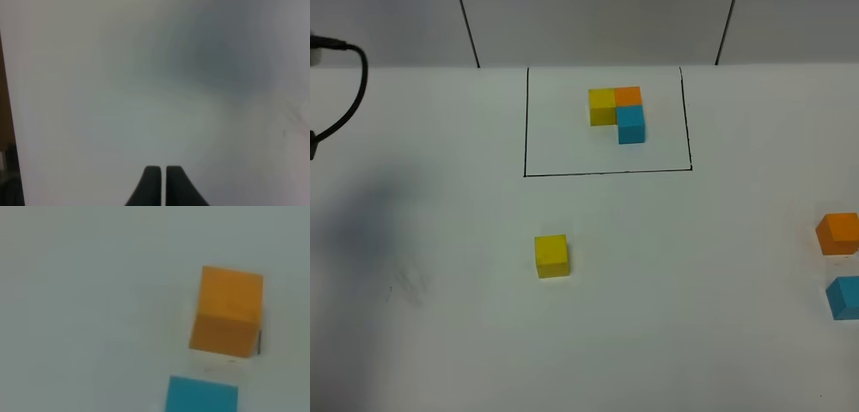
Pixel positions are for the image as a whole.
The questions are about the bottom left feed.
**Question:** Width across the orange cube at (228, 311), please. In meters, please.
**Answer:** about 0.041 m

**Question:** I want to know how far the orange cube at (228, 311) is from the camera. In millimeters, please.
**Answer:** about 409 mm

